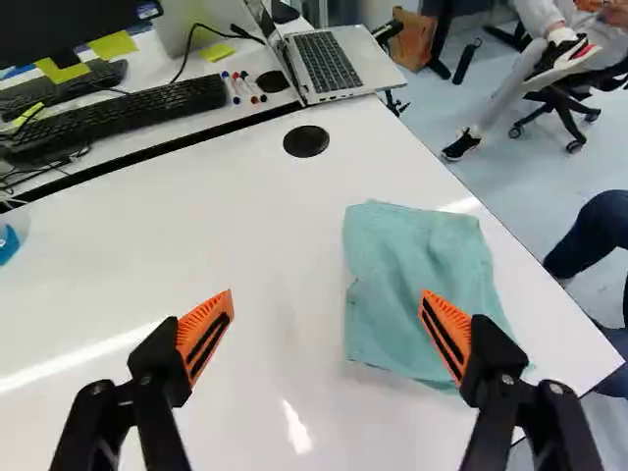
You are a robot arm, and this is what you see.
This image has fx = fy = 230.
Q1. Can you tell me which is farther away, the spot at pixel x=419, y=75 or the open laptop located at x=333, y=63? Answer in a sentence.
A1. Seen from the camera, of the spot at pixel x=419, y=75 and the open laptop located at x=333, y=63 the further one is the spot at pixel x=419, y=75.

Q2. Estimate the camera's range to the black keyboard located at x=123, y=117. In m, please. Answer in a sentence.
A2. The distance between the camera and the black keyboard located at x=123, y=117 comes out to 0.452 m.

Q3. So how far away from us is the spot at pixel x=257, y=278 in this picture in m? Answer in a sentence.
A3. The spot at pixel x=257, y=278 is at a depth of 0.318 m.

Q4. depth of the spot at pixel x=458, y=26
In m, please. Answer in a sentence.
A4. In this image, the depth of the spot at pixel x=458, y=26 is roughly 2.080 m.

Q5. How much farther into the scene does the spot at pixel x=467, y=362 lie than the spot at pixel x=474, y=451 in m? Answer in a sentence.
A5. The spot at pixel x=467, y=362 sits deeper in the scene than the spot at pixel x=474, y=451, by 0.038 m.

